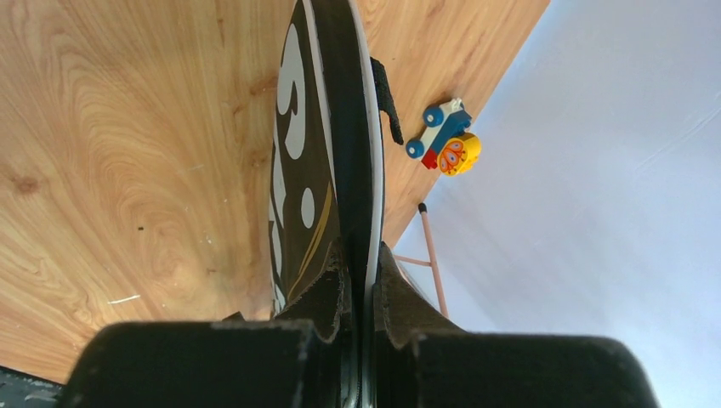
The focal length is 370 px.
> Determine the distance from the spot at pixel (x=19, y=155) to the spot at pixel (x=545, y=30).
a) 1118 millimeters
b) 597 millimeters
b
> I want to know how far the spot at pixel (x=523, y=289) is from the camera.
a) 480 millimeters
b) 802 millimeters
b
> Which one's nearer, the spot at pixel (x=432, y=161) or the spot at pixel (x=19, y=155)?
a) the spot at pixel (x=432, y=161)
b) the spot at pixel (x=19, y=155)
b
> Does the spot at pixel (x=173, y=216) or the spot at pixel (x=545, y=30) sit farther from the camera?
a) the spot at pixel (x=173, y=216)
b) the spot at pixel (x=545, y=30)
b
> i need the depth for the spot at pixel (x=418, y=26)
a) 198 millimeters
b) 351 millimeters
b
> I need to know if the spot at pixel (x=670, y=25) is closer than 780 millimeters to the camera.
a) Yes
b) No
a
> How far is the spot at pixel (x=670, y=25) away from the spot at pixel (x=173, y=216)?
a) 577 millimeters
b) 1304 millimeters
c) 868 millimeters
a
